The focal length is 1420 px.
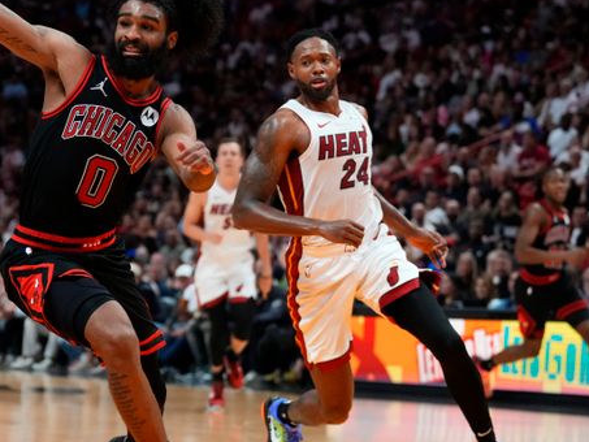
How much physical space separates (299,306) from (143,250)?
11.4 m

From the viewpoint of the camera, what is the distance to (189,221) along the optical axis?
1291 cm

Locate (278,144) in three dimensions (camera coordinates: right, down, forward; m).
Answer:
(-0.08, -0.38, 7.04)

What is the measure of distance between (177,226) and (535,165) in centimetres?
484

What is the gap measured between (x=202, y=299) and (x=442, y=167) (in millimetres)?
7198

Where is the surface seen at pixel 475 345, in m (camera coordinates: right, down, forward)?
(1.80, 1.24, 14.35)

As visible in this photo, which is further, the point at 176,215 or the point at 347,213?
the point at 176,215

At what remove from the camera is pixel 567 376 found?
45.1 ft

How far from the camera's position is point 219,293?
514 inches

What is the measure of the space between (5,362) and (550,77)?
8.50 metres

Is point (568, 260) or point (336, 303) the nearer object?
point (336, 303)

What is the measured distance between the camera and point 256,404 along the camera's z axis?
13.4 meters

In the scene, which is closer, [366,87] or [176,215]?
[176,215]

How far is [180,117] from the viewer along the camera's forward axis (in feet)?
19.4

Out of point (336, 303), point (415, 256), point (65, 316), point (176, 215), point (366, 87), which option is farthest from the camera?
point (366, 87)

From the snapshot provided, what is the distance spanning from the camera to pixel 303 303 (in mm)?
7204

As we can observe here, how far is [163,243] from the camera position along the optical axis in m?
19.2

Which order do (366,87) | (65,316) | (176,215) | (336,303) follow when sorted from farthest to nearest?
(366,87)
(176,215)
(336,303)
(65,316)

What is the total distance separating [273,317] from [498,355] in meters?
3.44

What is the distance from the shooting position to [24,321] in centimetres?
1871

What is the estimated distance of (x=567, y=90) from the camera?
64.1ft

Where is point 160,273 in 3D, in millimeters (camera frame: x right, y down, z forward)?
(-1627, 640, 17241)

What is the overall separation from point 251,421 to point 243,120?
1314cm
